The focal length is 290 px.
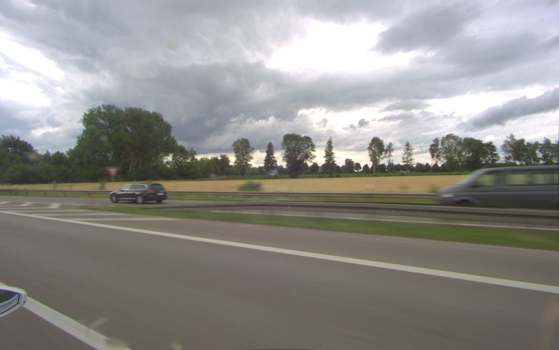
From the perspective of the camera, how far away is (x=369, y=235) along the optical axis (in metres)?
7.87

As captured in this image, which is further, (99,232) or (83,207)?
(83,207)

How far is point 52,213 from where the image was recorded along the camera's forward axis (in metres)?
13.9

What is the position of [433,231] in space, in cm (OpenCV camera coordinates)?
(415, 132, 775)

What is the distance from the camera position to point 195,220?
1113 cm

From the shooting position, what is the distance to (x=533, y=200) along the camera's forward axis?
10030 mm

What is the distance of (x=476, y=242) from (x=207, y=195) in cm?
2393

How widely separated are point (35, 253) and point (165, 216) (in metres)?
6.41

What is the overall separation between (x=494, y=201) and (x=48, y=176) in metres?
94.7

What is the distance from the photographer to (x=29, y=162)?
77.3 metres

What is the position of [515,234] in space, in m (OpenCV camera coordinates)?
(5.97, 1.32, 7.26)

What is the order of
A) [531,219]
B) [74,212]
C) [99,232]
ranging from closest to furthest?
[531,219], [99,232], [74,212]

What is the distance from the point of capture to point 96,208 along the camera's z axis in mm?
15943

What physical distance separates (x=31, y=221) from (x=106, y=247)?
706 centimetres

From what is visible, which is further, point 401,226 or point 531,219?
point 401,226

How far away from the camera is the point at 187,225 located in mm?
9824

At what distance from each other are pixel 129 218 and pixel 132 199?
9548 millimetres

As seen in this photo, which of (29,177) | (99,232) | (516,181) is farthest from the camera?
(29,177)

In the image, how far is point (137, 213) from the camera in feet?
44.3

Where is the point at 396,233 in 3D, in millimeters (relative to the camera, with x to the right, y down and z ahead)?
(3181, 1405, 7819)

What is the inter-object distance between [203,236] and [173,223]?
9.68 ft

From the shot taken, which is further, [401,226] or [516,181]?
[516,181]

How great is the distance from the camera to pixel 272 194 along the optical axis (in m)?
21.5
